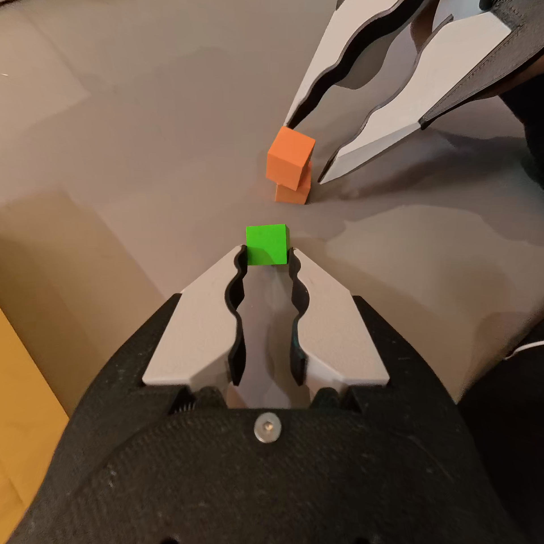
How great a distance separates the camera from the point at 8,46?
0.719ft

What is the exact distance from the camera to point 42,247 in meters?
0.175

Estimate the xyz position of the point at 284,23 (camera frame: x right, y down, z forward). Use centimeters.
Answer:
(1.3, -27.2, 25.0)

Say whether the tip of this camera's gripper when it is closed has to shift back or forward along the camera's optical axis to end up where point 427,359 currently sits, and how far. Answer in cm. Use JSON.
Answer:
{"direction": "forward", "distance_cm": 2.0}

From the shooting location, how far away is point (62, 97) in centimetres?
20.9

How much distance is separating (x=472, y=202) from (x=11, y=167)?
40.1cm

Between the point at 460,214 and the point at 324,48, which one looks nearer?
the point at 324,48

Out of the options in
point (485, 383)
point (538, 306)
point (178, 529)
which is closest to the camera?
point (178, 529)

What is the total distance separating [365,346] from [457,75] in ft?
0.441

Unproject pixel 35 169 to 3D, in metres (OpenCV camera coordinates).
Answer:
(-0.197, -0.085, 0.190)

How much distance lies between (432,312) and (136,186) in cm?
26.5

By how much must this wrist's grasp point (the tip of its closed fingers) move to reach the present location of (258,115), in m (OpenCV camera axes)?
(-0.013, -0.135, 0.066)

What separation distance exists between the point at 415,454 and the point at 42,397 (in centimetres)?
19.8

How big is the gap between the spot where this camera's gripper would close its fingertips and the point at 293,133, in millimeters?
81

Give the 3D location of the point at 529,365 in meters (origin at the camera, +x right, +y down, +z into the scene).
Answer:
(0.176, 0.064, 0.156)

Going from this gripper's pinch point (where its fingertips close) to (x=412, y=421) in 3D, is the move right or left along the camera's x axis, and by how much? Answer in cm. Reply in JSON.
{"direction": "right", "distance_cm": 3.4}

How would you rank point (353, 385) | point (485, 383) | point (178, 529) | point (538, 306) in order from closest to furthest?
point (178, 529)
point (353, 385)
point (485, 383)
point (538, 306)

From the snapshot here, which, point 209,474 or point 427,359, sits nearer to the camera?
point 209,474

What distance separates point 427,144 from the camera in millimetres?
221

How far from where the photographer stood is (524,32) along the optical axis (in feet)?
0.309

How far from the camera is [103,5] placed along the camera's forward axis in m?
0.239

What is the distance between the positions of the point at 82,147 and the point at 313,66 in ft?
0.655

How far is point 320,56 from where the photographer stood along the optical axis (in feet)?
0.452

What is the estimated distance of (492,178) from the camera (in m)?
0.216

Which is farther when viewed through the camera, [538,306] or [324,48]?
[538,306]

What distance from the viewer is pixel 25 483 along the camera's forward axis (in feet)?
0.328

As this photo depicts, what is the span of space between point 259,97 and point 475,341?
286 mm
